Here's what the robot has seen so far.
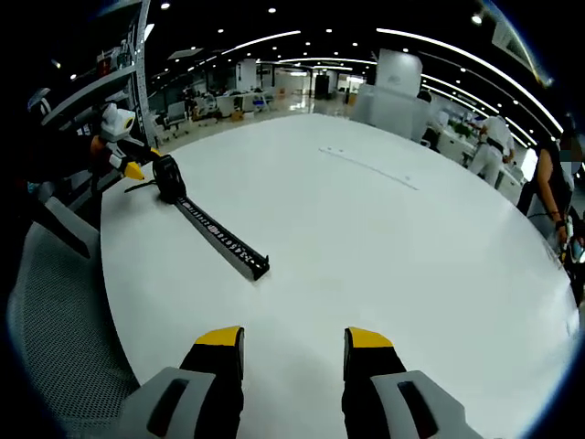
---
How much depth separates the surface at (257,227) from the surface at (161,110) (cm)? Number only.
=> 309.5
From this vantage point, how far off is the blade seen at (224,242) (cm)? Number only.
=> 24.1
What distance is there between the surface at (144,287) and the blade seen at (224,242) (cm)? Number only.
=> 12.9
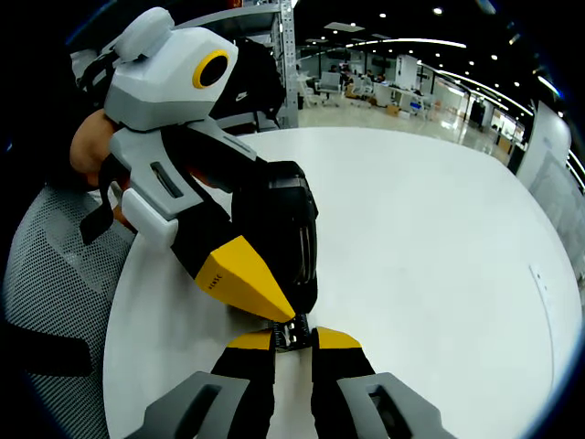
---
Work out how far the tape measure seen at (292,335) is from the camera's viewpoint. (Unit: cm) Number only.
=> 10.6
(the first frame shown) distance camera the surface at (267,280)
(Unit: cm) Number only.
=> 21.1
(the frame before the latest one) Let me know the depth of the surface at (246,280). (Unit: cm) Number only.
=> 21.0
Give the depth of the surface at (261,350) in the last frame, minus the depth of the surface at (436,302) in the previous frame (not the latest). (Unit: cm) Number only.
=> -10.9
